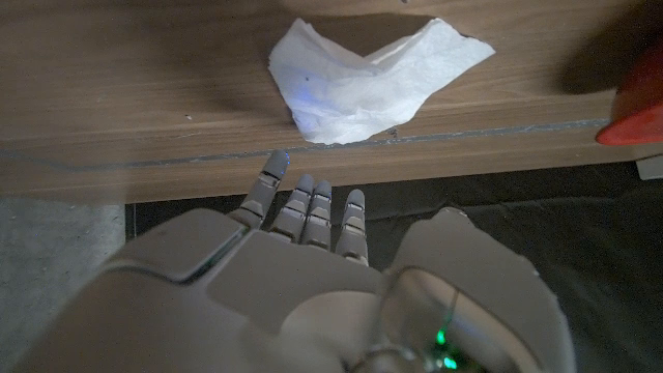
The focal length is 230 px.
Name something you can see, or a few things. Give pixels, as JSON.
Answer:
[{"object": "bowl", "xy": [640, 104]}, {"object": "white cloth", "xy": [363, 78]}]

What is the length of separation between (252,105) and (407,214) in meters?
0.429

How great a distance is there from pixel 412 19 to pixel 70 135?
1.011 ft

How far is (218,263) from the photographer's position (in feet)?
0.206

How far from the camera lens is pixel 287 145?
287mm

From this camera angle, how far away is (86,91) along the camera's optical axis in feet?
0.530

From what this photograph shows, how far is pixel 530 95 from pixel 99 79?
1.136ft

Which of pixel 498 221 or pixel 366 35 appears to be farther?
pixel 498 221

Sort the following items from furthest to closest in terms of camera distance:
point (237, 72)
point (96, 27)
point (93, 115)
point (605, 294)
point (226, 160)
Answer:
point (605, 294) → point (226, 160) → point (93, 115) → point (237, 72) → point (96, 27)

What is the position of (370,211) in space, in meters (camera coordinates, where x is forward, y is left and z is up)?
(0.536, -0.080, -0.037)

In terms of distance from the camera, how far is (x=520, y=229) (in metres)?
0.522

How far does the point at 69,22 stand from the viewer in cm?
11.3

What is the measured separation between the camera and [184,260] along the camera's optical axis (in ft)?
0.199

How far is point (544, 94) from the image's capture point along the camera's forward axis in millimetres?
217

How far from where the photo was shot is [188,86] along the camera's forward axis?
16.5 cm

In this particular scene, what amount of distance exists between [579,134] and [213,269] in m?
0.484

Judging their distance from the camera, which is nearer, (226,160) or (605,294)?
(226,160)

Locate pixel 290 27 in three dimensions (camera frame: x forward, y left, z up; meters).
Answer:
(0.125, 0.025, 0.084)
